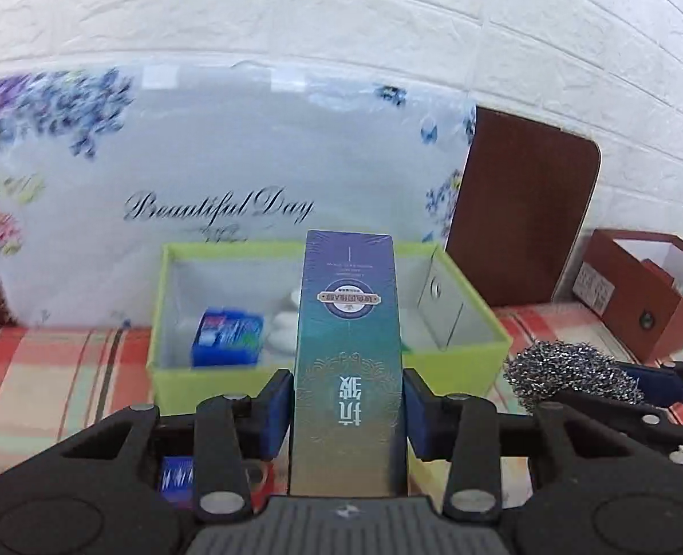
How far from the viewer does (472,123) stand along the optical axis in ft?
1.275

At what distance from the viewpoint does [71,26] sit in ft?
0.854

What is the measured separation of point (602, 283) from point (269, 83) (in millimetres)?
506

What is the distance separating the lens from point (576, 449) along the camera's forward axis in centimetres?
8.4

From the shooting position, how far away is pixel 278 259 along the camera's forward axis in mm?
409

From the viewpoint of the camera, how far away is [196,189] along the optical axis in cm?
35.3

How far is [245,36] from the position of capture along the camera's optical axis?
0.315 m

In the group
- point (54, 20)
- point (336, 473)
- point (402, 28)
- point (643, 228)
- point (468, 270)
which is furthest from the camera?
point (643, 228)

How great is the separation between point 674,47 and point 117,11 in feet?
2.295

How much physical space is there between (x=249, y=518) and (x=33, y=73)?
1.286ft

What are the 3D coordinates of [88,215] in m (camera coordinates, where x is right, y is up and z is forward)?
(-0.228, 0.056, 0.333)

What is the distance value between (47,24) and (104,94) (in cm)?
9.6

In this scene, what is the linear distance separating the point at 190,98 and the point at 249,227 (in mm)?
132

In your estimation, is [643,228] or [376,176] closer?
[376,176]

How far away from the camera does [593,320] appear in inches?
20.76

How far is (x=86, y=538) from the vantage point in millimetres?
46

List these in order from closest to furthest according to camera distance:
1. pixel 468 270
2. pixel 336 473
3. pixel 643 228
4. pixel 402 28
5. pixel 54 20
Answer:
pixel 336 473 < pixel 54 20 < pixel 402 28 < pixel 468 270 < pixel 643 228

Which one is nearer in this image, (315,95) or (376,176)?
(315,95)

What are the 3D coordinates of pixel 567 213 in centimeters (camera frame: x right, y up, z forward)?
(29.0, 8.2, 48.8)

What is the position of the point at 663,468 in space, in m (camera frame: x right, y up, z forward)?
(0.060, -0.036, 0.056)

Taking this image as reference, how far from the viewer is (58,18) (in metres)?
0.252

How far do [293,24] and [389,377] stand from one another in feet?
1.028

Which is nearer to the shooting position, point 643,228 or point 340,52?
point 340,52
